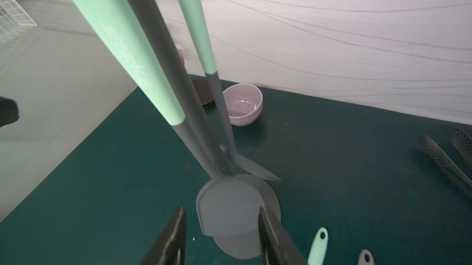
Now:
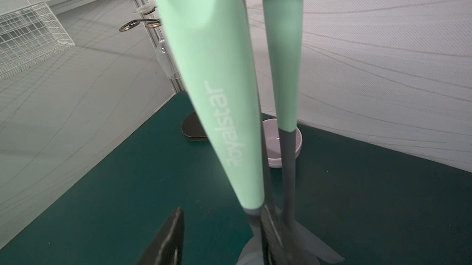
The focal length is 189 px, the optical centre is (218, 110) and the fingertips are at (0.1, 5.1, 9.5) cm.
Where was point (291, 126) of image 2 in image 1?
[210, 65]
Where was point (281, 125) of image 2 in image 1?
[204, 70]
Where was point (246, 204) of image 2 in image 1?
[170, 121]
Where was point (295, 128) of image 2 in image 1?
[215, 72]
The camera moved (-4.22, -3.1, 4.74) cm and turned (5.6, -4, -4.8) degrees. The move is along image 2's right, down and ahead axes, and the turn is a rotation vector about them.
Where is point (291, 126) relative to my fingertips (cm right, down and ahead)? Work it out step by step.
Same point in image 1: (210, 65)
Lens distortion: small
Corrected for the turn = (210, 65) rotated by (-5.6, 4, 4.8) degrees = (226, 84)
Disparity in x = 226 - 291 = -65 px
Pixels from centre = 226 - 218 = 8 px
Depth = (focal length * move right - pixels from centre * move ahead) / disparity = (189 * (-4.22) - 8 * 4.74) / (-65) = (-797.58 - 37.92) / (-65) = -835.5 / (-65) = 12.9 cm
Right of the camera = (x - centre x) * depth / focal length = (291 - 218) * 12.9 / 189 = 5.0 cm
Down from the camera = (y - centre y) * depth / focal length = (126 - 110) * 12.9 / 189 = 1.1 cm
From the fingertips = (right, down, depth) - fingertips = (5.0, 1.1, 12.9) - (0.1, 5.1, 9.5) = (4.9, -4.0, 3.4) cm
Would closing now pinch that exact spot? no
